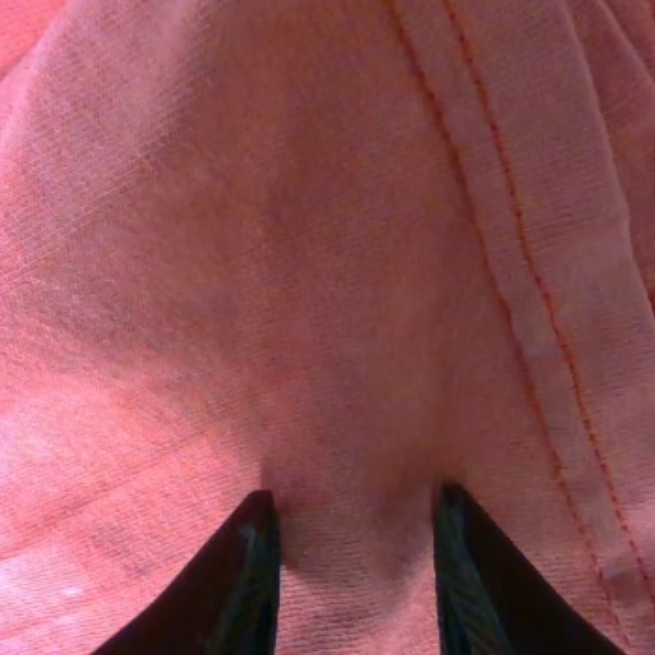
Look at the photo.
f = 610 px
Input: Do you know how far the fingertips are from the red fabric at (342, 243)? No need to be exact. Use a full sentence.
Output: Measured from the fingertips, the red fabric at (342, 243) is 2 in away.
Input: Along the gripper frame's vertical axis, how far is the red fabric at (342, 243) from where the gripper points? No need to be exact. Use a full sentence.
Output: The up/down move of the end effector in its own frame that lines it up with the red fabric at (342, 243) is 2 in up.
